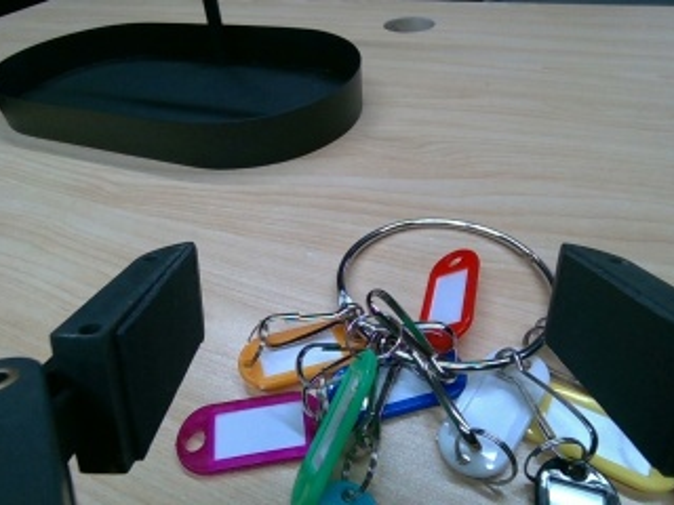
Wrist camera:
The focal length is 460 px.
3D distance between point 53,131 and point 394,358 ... 28.6 centimetres.
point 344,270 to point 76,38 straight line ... 37.1 centimetres.
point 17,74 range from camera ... 36.6 centimetres.
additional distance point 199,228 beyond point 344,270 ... 3.4 centimetres.
